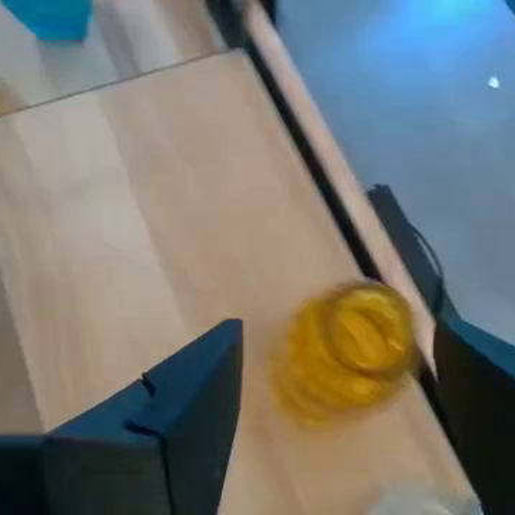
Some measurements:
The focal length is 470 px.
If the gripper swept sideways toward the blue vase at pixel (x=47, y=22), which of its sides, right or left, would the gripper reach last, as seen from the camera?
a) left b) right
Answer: a
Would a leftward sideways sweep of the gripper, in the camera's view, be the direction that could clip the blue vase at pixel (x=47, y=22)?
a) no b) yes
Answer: b
